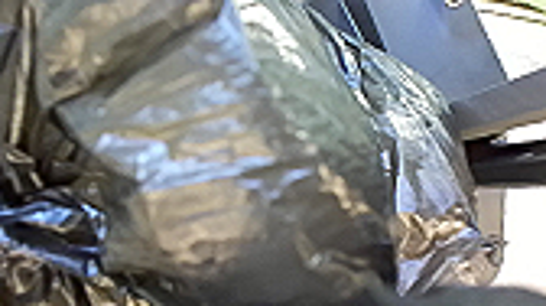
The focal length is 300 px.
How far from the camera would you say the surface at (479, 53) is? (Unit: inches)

20.3

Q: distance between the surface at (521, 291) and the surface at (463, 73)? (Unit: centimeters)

51.6

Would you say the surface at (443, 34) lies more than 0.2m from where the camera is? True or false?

true

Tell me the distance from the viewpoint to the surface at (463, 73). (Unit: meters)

0.494

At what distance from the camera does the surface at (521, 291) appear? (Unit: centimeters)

7.8

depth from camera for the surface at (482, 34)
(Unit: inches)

20.9

